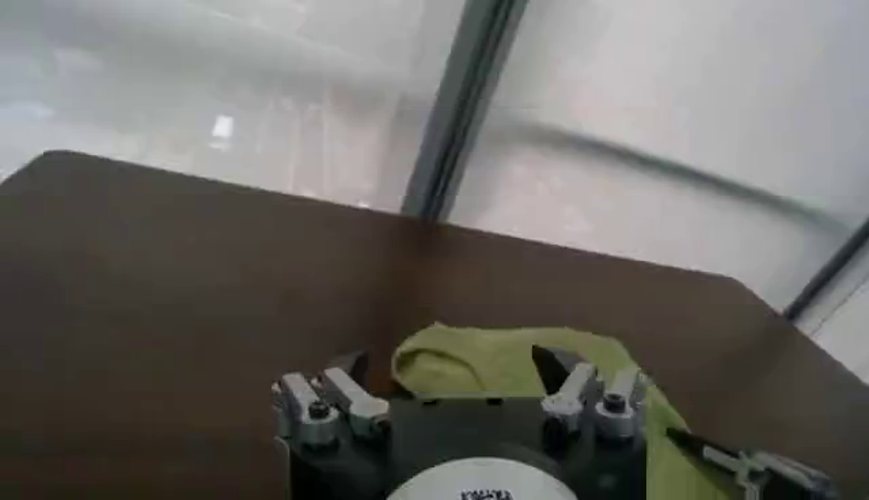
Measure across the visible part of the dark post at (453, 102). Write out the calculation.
True size ≈ 9.4 cm
Edges: (436, 96), (485, 114)
Size in pixels = √((485 − 436)² + (114 − 96)²) = 52 px
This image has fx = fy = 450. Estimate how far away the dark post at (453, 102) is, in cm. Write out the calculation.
Distance = focal length × true size / size in pixels = 450 × 9.4 / 52 = 81.3 cm
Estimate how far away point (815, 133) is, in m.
0.940
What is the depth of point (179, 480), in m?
0.284
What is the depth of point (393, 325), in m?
0.466
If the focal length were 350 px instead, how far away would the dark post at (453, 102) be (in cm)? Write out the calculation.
Distance = focal length × true size / size in pixels = 350 × 9.4 / 52 = 63.3 cm
